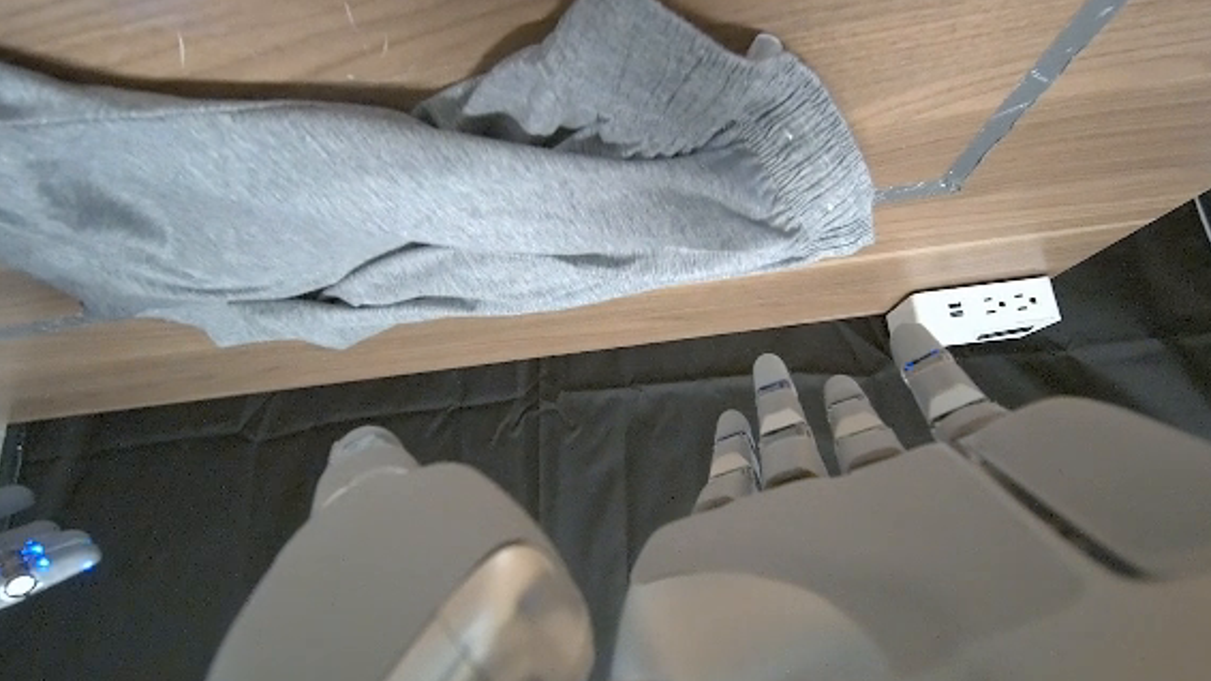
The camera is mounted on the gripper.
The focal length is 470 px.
The estimated width of the power strip @ (998,309) is 0.06 m.
Straight-line distance, the power strip @ (998,309) to the cloth @ (632,165): 0.48 m.
The power strip @ (998,309) lies at roughly 0.50 m from the camera.
The cloth @ (632,165) has a depth from the camera of 0.20 m.
